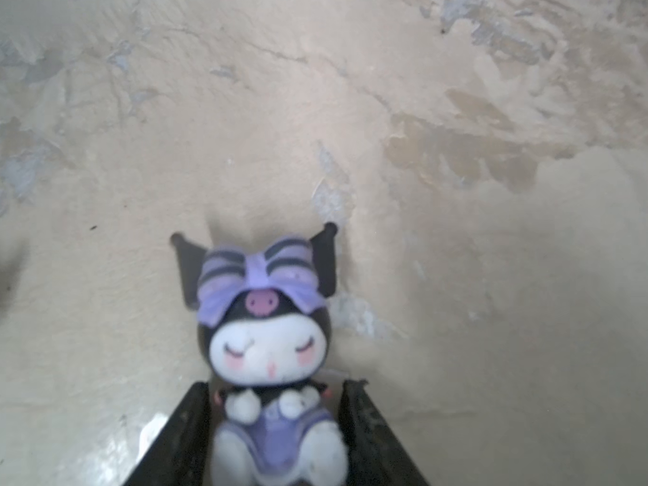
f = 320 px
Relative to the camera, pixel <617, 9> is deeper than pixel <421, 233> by 1.8 inches.
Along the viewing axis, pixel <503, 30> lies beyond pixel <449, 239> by 1.3 inches.
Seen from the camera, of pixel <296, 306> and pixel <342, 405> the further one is pixel <342, 405>.
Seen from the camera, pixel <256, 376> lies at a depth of 3.0 inches.
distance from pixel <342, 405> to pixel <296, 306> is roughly 1.5 inches
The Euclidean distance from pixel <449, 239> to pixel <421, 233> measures 0.4 inches.
